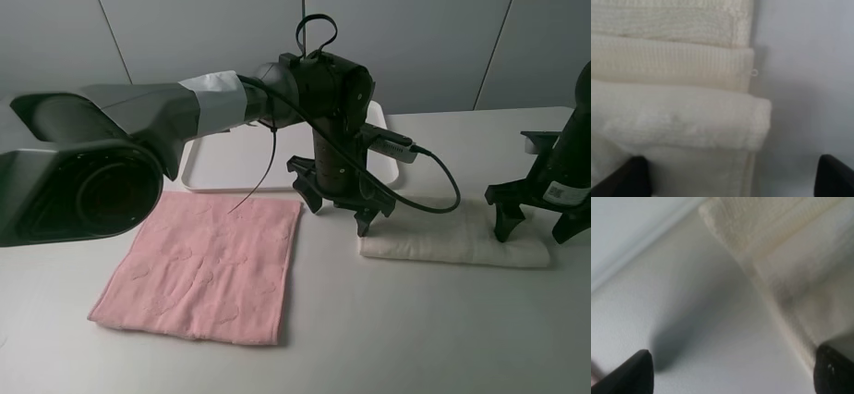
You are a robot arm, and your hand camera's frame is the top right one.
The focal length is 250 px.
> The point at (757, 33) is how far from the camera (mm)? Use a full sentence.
The point at (757, 33) has a depth from the camera of 101 millimeters.
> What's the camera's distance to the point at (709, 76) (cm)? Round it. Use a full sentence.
The camera sees the point at (709, 76) at a depth of 10 centimeters.
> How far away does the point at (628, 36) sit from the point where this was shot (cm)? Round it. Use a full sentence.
The camera sees the point at (628, 36) at a depth of 10 centimeters.
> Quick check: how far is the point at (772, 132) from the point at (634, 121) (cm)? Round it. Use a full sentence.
The 3D distance between the point at (772, 132) and the point at (634, 121) comes to 6 centimeters.
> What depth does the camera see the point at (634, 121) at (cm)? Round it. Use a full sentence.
In this image, the depth of the point at (634, 121) is roughly 9 centimeters.
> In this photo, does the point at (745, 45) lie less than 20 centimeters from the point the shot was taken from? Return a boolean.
True
